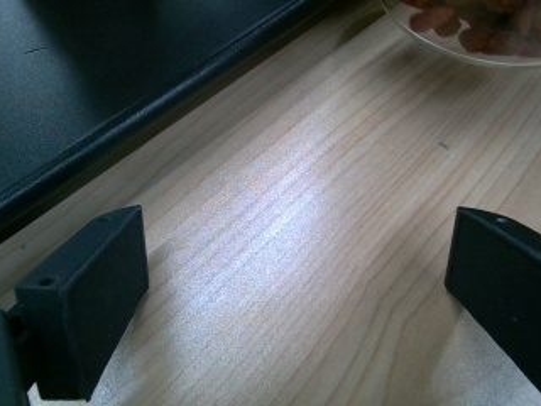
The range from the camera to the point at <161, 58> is 13 cm.
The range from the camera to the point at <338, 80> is 14 cm.
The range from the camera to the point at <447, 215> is 11 cm.
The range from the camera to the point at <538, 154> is 12 cm.
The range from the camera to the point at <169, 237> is 11 cm.
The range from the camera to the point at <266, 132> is 13 cm.
